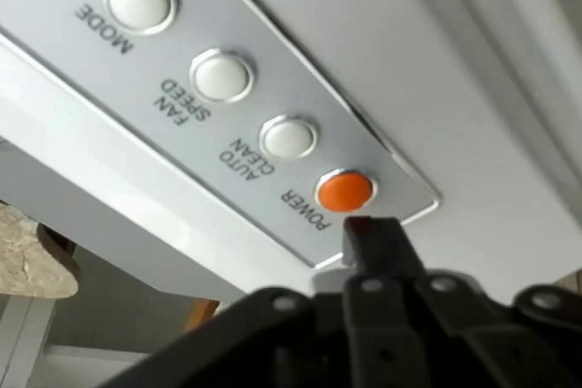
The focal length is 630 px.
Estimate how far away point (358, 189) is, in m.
0.173
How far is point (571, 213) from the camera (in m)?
0.194
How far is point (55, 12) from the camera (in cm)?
13.2
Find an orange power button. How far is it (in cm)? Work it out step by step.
Position in the image: (344, 191)
Endpoints: (314, 192), (376, 192)
Size in the image = 376 - 314 = 62 px
Real size ≈ 1.7 cm
Distance = focal length * real size / size in the image = 630 * 1.7 / 62 = 17.3 cm
